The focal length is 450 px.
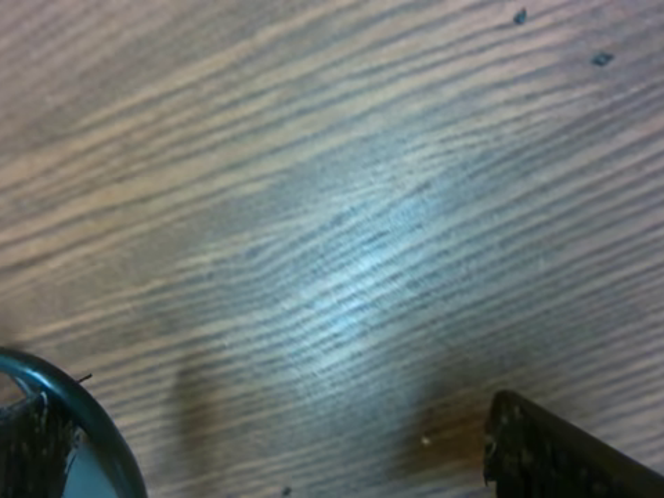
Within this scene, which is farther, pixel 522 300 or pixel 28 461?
pixel 522 300

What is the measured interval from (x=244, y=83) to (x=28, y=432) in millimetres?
124

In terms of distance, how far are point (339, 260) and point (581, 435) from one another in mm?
78

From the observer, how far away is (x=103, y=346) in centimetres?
14.5

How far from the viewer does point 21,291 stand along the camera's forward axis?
153 millimetres

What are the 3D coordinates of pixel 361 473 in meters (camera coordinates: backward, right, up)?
(-0.128, 0.008, -0.063)

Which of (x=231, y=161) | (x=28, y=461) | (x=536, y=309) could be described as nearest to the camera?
(x=28, y=461)

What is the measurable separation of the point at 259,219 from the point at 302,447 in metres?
0.071

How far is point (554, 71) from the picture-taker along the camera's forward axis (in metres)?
0.139

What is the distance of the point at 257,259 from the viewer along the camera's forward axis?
14.2 centimetres

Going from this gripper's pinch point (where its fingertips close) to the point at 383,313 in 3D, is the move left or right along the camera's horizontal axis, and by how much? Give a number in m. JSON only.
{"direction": "right", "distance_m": 0.024}

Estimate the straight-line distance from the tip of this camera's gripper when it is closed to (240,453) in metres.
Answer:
0.051

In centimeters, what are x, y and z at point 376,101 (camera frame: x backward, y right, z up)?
(-14.6, 1.4, 4.7)

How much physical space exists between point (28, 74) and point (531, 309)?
0.202m

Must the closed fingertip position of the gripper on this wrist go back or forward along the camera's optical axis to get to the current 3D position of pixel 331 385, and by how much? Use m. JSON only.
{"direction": "forward", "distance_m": 0.038}

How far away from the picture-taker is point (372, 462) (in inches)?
5.03

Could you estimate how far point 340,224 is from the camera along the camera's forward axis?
0.141 meters

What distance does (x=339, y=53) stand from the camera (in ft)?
0.493

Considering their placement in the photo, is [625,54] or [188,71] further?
[188,71]

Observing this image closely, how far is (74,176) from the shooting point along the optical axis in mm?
158

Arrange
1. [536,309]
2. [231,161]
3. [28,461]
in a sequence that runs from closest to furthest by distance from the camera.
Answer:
[28,461], [536,309], [231,161]

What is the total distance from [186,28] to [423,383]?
148 millimetres

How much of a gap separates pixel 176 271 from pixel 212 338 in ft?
0.084

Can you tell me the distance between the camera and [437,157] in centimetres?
14.0

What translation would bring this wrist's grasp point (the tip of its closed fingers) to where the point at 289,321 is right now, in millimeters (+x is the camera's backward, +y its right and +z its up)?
(-43, -4, 12)

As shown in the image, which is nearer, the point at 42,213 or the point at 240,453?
the point at 240,453

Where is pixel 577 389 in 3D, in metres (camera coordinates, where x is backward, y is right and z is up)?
(-0.124, 0.064, -0.037)
